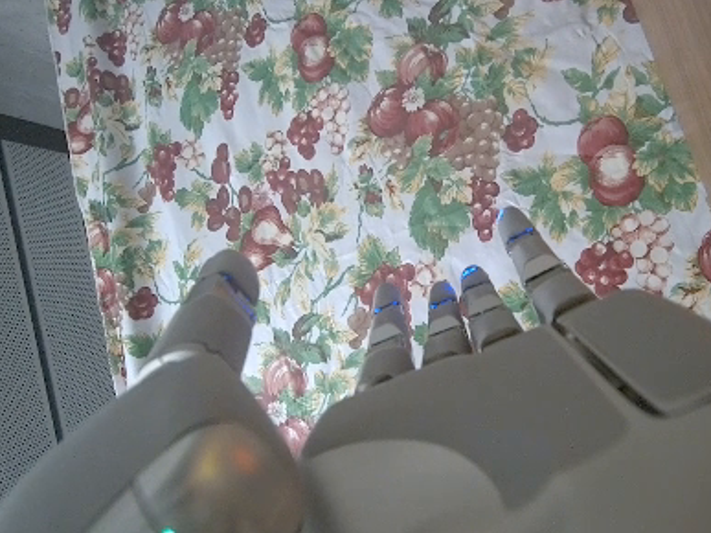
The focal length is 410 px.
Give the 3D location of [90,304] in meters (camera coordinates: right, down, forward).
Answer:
(-0.796, 0.104, 1.432)

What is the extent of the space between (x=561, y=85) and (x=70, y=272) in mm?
1481

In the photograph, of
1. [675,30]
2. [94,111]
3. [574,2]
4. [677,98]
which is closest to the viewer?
[675,30]

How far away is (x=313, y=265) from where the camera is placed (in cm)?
56.9

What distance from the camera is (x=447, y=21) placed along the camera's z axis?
1.653 ft

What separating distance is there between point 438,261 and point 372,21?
31.4cm

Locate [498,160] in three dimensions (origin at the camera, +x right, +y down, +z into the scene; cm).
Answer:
(17.3, -11.6, 46.8)

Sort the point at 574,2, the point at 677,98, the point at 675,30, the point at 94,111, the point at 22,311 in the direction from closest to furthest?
the point at 675,30, the point at 677,98, the point at 574,2, the point at 94,111, the point at 22,311

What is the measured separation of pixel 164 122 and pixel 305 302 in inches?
14.52

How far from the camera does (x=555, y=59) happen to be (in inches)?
17.49

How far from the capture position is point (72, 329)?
4.499 feet

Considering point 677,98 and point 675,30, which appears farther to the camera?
point 677,98

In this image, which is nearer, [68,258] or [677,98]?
[677,98]

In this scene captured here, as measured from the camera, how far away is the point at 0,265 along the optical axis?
1292 mm

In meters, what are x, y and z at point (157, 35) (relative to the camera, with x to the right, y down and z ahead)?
(-0.313, -0.345, 0.724)

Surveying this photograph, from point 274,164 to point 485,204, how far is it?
0.30m

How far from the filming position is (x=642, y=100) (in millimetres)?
403

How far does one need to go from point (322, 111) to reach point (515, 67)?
0.26 m

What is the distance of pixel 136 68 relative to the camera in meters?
0.74

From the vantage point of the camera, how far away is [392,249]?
0.52 meters

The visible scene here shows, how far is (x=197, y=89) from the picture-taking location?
67.8cm

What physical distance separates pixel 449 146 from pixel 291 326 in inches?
11.86

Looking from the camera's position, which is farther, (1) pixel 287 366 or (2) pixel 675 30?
(1) pixel 287 366
